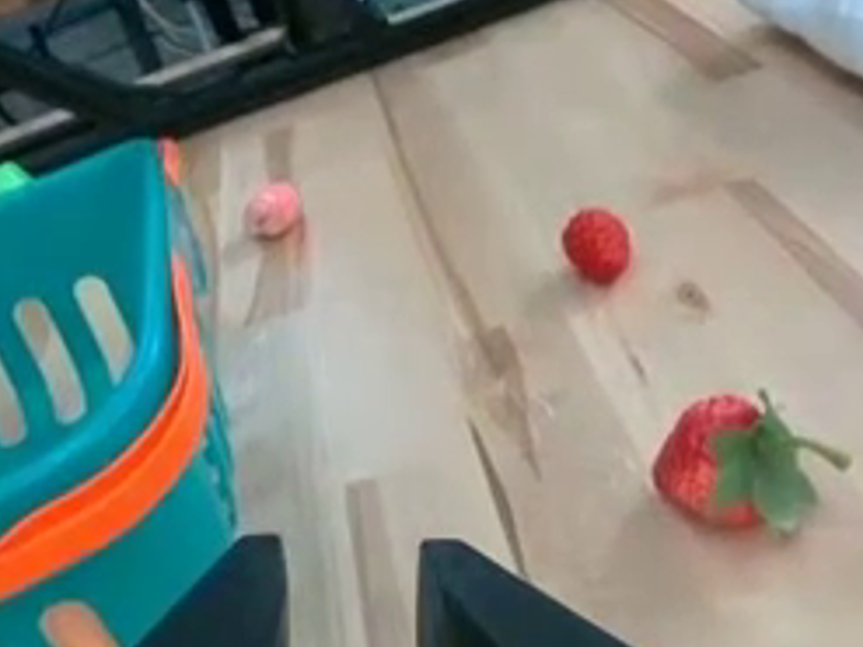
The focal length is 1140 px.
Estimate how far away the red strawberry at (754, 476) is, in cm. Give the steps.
Actual size ≈ 3.8 cm
Edge pixels: (680, 420), (805, 515)
Size in pixels = √((805 − 680)² + (515 − 420)²) = 157 px
Depth = focal length × actual size ÷ size in pixels = 1140 × 3.8 ÷ 157 = 27.6 cm
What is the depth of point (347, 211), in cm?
54.9
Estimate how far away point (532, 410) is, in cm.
36.7
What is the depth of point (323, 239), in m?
0.53
